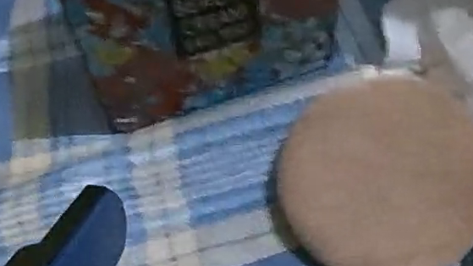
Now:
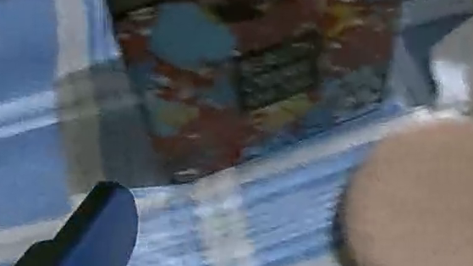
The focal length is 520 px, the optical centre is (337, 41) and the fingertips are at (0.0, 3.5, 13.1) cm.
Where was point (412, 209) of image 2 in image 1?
[352, 167]
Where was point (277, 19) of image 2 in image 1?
out of view
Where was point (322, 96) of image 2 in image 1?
[264, 46]
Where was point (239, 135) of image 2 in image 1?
[178, 83]
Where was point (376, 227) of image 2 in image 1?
[313, 184]
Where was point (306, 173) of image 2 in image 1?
[245, 125]
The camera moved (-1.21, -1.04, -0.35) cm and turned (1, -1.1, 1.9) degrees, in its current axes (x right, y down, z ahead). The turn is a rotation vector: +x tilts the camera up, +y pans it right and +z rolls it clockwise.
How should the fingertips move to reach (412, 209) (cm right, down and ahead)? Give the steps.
Same point in image 1: (352, 167)
Lens distortion: small
Without the rotation = (352, 167) rotated by (-1, 1.1, -1.9) degrees = (366, 176)
Parallax in x = 366 − 412 = -46 px
Pixels from centre = 366 − 337 = 29 px
Depth = (focal length × move right − pixels from centre × move ahead) / parallax = (520 × (-1.21) − 29 × (-0.35)) / (-46) = (-629.2 − (-10.15)) / (-46) = -619.05 / (-46) = 13.5 cm
Right of the camera ≈ 2.0 cm
Down from the camera ≈ 4.6 cm
From the fingertips = (right, down, depth) − fingertips = (2.0, 4.6, 13.5) − (0.0, 3.5, 13.1) = (2.0, 1.1, 0.4) cm
If I closed now, would that point be between the fingertips? maybe
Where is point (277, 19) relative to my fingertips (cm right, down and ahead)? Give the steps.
Same point in image 1: out of view, so can't triangulate
Depth ≈ 11.2 cm
Right of the camera = (x − centre x) × depth / focal length = (277 − 337) × 11.2 / 520 = -1.3 cm
Down from the camera = (y − centre y) × depth / focal length = (19 − 41) × 11.2 / 520 = -0.5 cm
From the fingertips = (right, down, depth) − fingertips = (-1.3, -0.5, 11.2) − (0.0, 3.5, 13.1) = (-1.3, -4.0, -1.9) cm
If I closed now, would that point be between the fingertips? no
